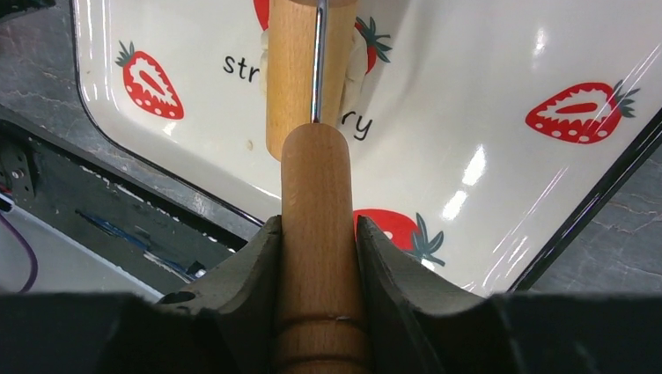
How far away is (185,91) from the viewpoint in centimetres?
27.7

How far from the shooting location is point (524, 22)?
17.8 cm

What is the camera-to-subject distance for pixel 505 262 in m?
0.238

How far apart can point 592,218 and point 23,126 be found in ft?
1.651

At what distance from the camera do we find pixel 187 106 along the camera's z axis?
0.923ft

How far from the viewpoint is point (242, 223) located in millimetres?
320

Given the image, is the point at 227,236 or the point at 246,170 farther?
the point at 227,236

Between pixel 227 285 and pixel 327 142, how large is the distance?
8.2cm

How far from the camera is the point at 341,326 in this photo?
101 mm

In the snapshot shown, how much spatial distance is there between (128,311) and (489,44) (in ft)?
0.649

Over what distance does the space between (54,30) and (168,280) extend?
0.824 ft

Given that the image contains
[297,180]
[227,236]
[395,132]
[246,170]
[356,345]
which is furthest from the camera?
[227,236]

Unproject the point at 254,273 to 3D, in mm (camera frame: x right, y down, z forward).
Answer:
(-18, 20, 90)

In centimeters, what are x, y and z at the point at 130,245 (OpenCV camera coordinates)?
(-21.0, 6.2, 39.4)

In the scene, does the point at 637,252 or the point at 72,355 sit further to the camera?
the point at 637,252

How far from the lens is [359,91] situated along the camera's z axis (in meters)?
0.220

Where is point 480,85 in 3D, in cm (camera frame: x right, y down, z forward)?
(7.8, -5.3, 19.8)

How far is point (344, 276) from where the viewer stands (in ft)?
0.369

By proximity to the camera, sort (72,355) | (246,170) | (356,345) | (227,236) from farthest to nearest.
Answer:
(227,236) → (246,170) → (356,345) → (72,355)

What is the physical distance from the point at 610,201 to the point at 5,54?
0.490 meters

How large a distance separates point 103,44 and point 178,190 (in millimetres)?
129

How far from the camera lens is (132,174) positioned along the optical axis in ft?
1.143
